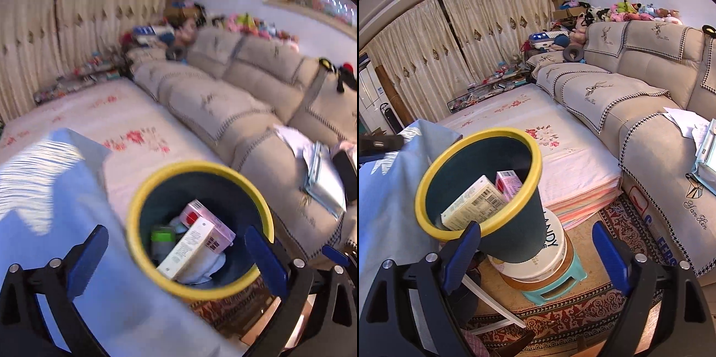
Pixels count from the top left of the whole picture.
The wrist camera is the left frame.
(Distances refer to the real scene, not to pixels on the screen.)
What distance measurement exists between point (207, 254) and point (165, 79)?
52.74 inches

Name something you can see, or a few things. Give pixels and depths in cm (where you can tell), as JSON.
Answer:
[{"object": "blue cloth", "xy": [25, 218]}, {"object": "cream box", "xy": [187, 250], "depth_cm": 25.0}]

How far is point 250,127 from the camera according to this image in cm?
83.1

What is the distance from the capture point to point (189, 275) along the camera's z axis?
0.294 m

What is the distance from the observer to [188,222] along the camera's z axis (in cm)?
33.8

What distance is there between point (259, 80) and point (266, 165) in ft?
2.763

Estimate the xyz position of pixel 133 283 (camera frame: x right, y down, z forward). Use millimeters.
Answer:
(-43, 101, 135)

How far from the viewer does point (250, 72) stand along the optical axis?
3.668ft

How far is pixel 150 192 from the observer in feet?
0.891

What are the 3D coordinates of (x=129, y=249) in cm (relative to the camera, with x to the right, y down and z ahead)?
(-6.3, 9.2, 19.9)

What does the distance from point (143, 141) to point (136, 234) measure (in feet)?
3.109

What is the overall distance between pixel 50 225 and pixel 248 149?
0.817 metres

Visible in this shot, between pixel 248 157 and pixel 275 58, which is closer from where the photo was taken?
pixel 248 157

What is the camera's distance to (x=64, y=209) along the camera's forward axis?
0.562 feet

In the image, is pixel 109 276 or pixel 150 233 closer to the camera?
pixel 109 276

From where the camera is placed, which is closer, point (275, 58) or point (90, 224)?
point (90, 224)

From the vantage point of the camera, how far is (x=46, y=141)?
0.217 metres

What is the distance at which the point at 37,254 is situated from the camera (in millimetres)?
132
